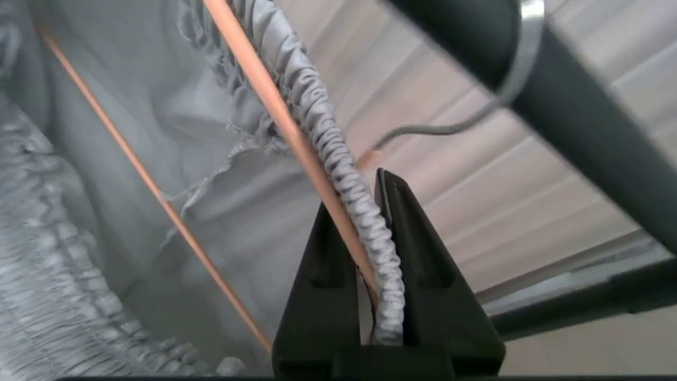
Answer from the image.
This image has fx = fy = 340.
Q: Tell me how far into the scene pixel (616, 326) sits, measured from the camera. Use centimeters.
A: Roughly 100.0 cm
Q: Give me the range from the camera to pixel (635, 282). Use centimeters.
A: Roughly 21.8 cm
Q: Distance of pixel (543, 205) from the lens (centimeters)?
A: Roughly 107.0 cm
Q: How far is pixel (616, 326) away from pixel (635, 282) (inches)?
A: Roughly 41.9 in
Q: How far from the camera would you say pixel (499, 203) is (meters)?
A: Roughly 1.081 m
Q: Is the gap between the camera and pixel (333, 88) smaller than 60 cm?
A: Nope
